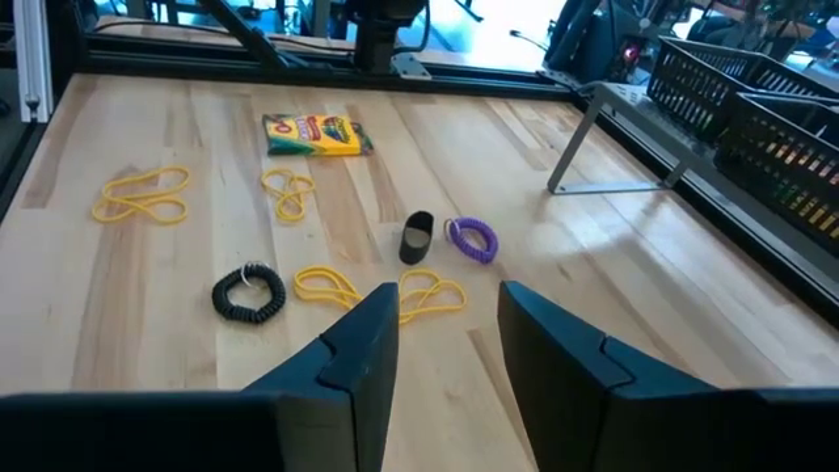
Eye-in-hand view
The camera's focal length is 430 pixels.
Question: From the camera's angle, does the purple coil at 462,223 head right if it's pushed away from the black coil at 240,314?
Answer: yes

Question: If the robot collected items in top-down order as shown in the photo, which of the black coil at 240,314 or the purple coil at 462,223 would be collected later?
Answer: the black coil

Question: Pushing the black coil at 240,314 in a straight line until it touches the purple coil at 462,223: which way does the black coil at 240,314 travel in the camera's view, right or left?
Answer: right

